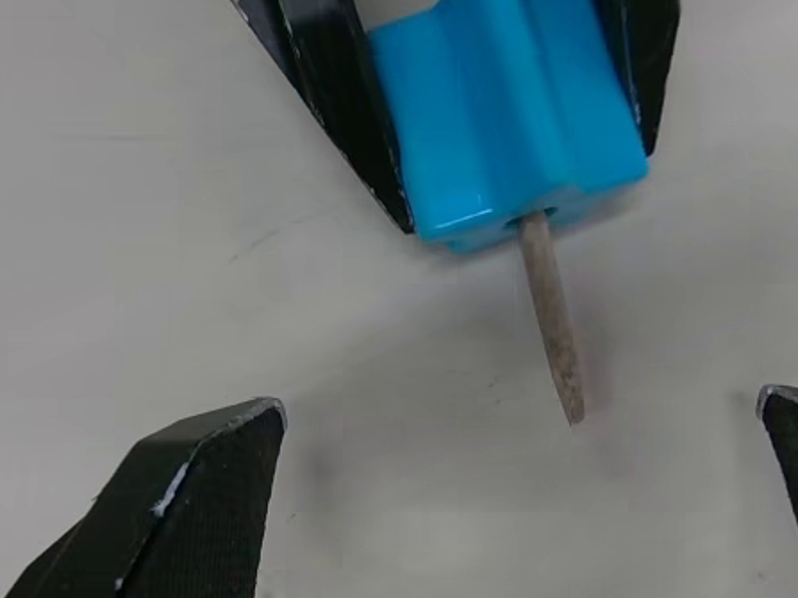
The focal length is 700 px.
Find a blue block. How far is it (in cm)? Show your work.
Location: (515, 124)
Edge pixels: (395, 126), (611, 64)
Span in pixels = √((611 − 395)² + (126 − 64)²) = 225 px
Real span ≈ 3.2 cm
Depth = focal length × real span ÷ span in pixels = 700 × 3.2 ÷ 225 = 10.0 cm
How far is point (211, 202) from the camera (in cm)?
11.5
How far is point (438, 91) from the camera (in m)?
0.100
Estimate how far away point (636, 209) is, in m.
0.114
